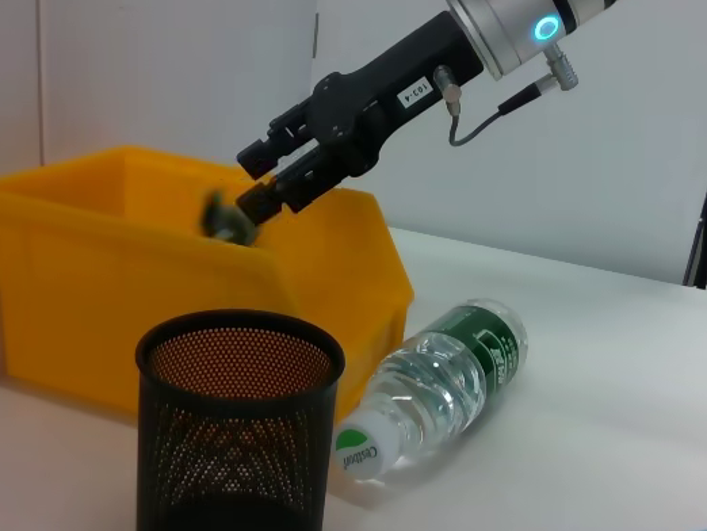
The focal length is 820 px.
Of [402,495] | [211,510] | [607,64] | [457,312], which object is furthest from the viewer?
[607,64]

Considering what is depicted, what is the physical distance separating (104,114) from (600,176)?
47.4 cm

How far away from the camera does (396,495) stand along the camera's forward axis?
1.395 feet

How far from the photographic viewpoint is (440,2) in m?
0.788

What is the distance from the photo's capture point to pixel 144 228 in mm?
421

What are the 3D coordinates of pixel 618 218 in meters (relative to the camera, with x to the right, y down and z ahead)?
(0.259, -0.046, 0.805)

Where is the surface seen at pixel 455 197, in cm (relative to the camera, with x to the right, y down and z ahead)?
(10.6, -7.1, 85.4)

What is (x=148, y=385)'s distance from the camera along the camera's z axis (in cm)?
31.4

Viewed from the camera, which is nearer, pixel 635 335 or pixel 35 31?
pixel 35 31

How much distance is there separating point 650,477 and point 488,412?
0.101m

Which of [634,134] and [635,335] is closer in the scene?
[635,335]

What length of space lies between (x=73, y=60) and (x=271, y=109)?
29.6 centimetres

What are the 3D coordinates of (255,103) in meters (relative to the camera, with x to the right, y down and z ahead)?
(-0.089, -0.147, 0.753)

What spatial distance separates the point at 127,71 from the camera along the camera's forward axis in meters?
0.560

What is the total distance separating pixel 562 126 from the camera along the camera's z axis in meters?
0.793

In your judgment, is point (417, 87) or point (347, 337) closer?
point (417, 87)

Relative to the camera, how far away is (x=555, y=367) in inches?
22.92

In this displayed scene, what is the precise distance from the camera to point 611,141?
30.83 inches

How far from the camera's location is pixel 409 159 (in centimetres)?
85.5

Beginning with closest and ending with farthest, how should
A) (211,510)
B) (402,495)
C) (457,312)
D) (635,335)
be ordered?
(211,510), (402,495), (457,312), (635,335)

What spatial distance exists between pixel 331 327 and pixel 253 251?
0.495ft

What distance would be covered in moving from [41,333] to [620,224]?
55.4 cm

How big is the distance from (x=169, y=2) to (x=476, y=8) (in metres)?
0.269
